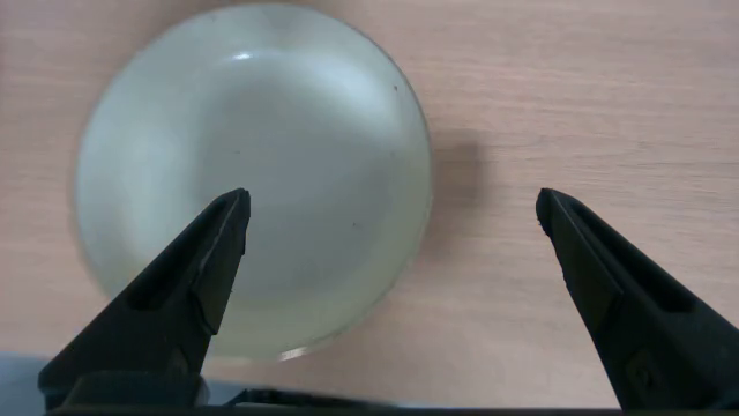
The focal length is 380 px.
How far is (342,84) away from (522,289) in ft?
0.42

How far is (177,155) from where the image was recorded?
18.6cm

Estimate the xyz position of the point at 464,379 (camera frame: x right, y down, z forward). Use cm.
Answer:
(3.9, 7.1, 15.3)

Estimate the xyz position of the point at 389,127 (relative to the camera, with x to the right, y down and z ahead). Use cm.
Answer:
(1.0, -3.8, 18.2)

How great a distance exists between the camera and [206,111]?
19.2 centimetres

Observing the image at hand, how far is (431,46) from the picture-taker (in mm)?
195

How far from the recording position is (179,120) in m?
0.19

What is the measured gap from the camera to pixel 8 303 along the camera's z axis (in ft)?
0.56

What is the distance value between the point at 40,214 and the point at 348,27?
0.574ft

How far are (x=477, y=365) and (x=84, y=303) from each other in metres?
0.17

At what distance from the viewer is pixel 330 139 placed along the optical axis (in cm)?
18.4

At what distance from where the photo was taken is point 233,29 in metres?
0.19

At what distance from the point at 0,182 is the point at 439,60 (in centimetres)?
23.1

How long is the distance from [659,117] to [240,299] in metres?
0.21

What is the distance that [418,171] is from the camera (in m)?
0.17

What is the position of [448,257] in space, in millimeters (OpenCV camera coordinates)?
(35, 22, 166)

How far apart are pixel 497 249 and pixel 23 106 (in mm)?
252

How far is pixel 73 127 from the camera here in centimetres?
19.4
